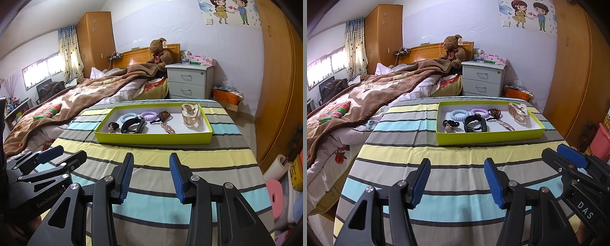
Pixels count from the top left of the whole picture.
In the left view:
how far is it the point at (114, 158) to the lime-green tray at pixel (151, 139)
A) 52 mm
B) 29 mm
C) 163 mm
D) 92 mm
D
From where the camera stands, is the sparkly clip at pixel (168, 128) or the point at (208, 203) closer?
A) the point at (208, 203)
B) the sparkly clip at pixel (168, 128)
A
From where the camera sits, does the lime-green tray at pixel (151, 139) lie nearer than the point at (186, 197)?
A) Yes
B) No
B
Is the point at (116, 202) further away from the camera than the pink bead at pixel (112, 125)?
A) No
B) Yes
A
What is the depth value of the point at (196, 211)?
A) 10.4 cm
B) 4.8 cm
B
